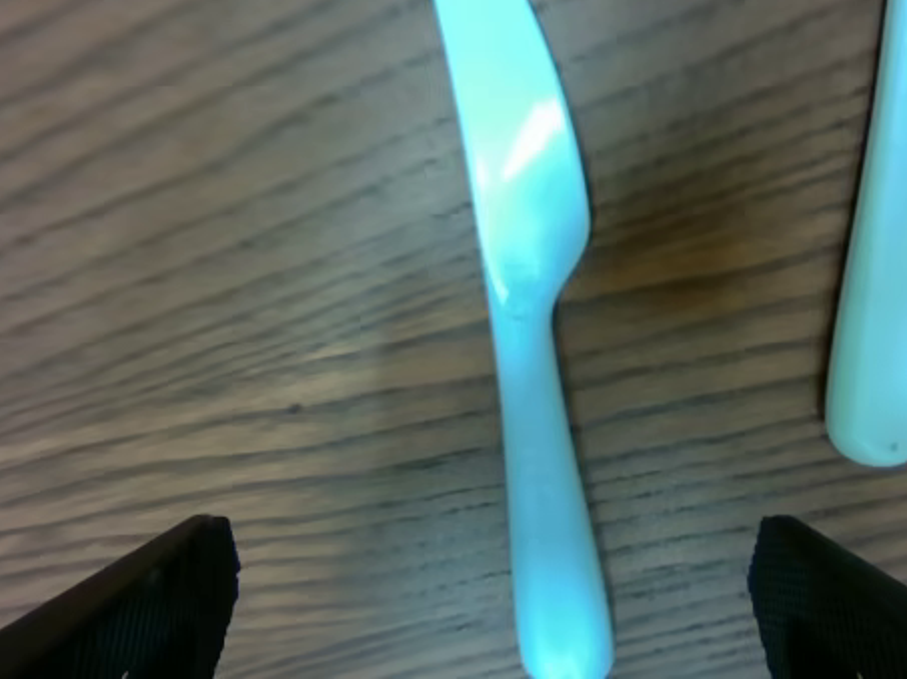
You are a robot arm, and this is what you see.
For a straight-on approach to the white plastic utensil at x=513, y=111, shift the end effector 0.6 cm to the right and 5.5 cm up.
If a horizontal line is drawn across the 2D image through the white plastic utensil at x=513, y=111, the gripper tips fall below it.
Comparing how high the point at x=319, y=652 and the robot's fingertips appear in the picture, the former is lower.
